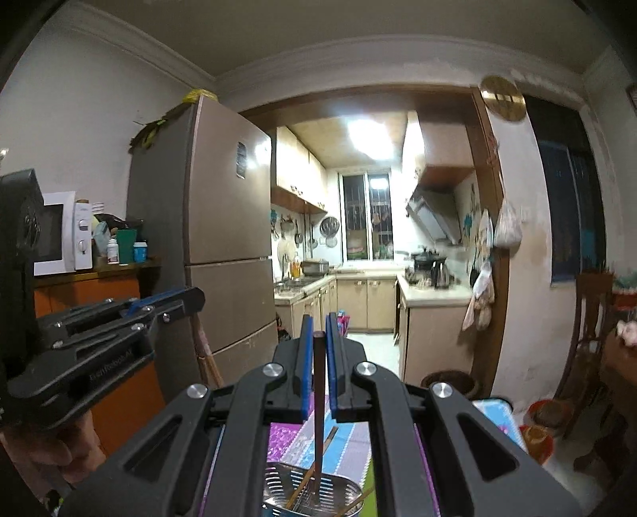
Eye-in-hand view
From this vantage point, how far off is the point at (461,154)?
A. 2.14m
B. 1.33m
C. 3.44m
D. 0.83m
=> B.
In the actual world, the point at (227,437) is how far from the point at (255,245)?
A. 1.16m
B. 2.02m
=> A.
From where this photo was taken, how far away is the point at (255,245)?
A. 1.16m
B. 5.01m
C. 2.41m
=> A.
